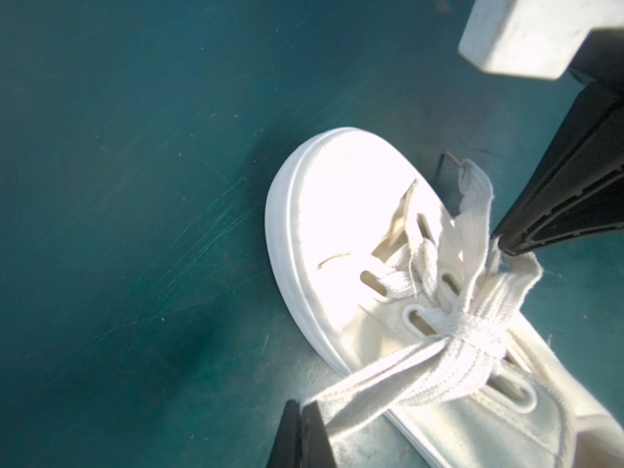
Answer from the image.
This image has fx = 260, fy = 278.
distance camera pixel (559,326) around 20.9 centimetres
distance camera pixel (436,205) around 16.0 centimetres
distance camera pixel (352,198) around 14.4 centimetres
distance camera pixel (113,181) around 14.1 centimetres
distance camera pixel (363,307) around 13.2 centimetres
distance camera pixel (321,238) around 13.1 centimetres
